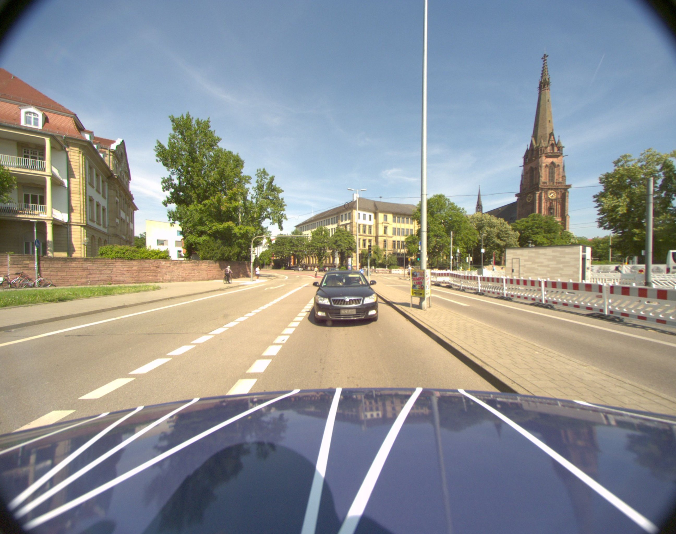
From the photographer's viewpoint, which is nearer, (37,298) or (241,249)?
(37,298)

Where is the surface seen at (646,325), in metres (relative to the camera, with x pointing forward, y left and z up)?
(6.28, -8.13, -1.47)

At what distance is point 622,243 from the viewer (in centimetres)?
3851

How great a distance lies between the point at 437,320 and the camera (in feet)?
21.5

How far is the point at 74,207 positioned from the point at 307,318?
3463 centimetres

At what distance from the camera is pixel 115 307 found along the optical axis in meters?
10.1

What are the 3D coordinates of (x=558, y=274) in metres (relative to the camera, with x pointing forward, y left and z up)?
(14.41, -13.30, -0.30)

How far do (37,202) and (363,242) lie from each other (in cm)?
6373

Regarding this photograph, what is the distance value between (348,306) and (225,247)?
86.9 feet

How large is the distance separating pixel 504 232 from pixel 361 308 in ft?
232

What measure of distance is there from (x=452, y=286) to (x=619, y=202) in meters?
42.4

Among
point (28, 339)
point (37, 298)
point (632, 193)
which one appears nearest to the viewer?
point (28, 339)

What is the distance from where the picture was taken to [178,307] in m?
10.7

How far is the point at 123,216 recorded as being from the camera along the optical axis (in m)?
42.4

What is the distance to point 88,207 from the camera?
2752 cm

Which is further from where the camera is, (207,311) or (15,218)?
(15,218)

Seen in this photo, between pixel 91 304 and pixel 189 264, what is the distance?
15132 mm

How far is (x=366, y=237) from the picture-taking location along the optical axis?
7544 cm

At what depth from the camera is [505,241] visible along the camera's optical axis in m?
58.9

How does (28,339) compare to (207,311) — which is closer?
(28,339)

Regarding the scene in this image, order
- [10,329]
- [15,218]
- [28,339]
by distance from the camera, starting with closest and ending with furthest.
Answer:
[28,339], [10,329], [15,218]

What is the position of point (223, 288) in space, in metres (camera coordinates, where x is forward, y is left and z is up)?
(19.05, 9.26, -1.50)

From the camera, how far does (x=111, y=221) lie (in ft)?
119
